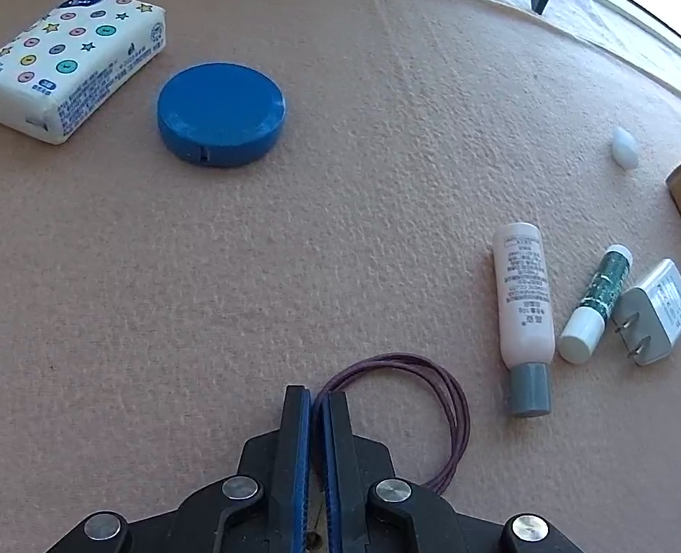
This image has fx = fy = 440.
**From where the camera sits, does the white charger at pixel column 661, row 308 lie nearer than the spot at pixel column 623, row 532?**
no

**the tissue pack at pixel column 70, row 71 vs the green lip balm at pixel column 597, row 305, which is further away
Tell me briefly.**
I'd go with the green lip balm.

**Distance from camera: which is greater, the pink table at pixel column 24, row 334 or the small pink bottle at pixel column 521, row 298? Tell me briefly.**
the small pink bottle

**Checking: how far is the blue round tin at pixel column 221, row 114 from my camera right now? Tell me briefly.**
15.1 centimeters from the camera.

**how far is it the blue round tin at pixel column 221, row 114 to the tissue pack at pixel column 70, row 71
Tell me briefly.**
Around 6.0 centimeters, point to point.

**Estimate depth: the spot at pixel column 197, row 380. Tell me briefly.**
12.1 centimeters or so.

